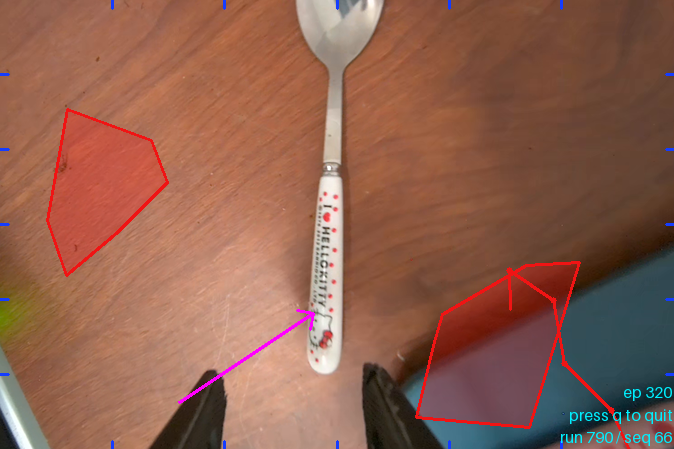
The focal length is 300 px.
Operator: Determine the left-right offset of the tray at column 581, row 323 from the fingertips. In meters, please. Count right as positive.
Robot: +0.114
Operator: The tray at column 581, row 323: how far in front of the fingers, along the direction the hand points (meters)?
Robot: 0.030
